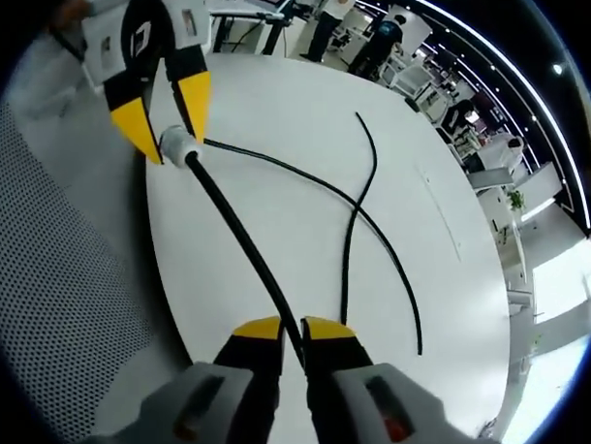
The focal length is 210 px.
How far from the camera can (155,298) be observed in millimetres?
164

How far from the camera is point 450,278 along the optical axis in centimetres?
33.7

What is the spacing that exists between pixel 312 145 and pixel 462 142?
9.479ft

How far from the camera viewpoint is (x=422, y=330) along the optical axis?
255 mm

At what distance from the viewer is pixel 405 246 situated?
31.1 cm

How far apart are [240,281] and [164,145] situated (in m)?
0.145

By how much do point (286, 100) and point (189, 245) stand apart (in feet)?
1.090

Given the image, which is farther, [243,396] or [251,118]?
[251,118]

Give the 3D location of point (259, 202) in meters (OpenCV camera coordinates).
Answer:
(-0.043, -0.024, 0.242)

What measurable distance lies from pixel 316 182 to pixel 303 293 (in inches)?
6.11

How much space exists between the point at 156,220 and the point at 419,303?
1.273 ft

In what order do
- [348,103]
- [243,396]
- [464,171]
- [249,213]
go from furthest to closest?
[464,171] → [348,103] → [249,213] → [243,396]

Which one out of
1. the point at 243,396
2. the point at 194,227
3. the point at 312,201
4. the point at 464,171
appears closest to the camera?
the point at 243,396

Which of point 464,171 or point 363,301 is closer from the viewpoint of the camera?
point 363,301

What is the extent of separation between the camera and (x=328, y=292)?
8.89 inches

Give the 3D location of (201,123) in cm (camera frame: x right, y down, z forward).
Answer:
(-5.8, -6.1, 10.7)

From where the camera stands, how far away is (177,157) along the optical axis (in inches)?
3.76

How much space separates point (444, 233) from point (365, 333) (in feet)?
1.100

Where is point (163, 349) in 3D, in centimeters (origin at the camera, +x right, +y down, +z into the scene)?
(-12.7, 12.0, 13.6)

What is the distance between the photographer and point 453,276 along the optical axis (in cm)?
34.7

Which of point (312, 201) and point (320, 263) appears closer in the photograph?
point (320, 263)

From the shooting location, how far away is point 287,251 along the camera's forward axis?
228mm

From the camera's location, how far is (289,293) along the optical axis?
0.208 metres
